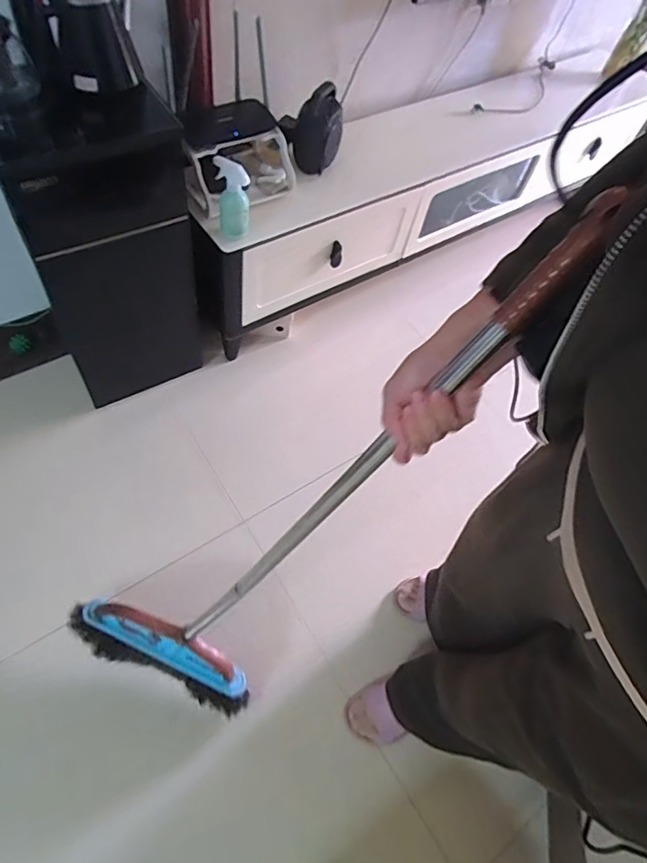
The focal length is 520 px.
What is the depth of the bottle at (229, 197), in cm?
114.9
